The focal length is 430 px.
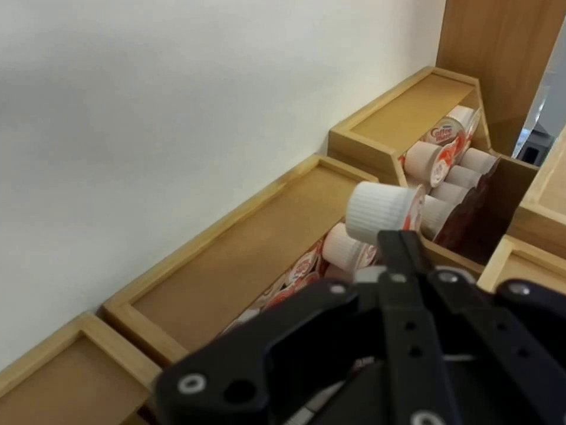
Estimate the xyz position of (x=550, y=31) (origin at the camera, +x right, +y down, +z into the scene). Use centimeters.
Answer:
(20.6, -13.9, 31.9)

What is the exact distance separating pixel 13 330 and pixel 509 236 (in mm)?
231

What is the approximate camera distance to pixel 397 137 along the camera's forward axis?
29.3cm

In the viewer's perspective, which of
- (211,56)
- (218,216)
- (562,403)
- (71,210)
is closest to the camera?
(562,403)

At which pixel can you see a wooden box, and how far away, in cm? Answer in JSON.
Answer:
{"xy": [407, 112], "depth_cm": 32.2}

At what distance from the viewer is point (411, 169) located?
33.3cm

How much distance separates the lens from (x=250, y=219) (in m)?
0.24

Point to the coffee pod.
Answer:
(377, 212)

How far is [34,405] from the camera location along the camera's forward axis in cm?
16.3

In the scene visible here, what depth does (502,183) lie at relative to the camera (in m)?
0.39

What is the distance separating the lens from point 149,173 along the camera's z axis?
0.610 feet

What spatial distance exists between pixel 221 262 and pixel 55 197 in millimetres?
83

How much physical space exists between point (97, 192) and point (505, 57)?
0.34 metres

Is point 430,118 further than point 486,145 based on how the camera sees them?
No

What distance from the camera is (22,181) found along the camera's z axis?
14.7 centimetres

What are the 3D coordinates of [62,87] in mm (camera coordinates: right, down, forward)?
(-70, -40, 144)

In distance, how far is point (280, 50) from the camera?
21.9cm

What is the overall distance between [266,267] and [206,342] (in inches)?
1.90

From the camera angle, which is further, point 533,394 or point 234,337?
point 234,337

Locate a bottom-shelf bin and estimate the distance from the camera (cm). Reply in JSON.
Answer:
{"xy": [248, 254], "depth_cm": 22.2}
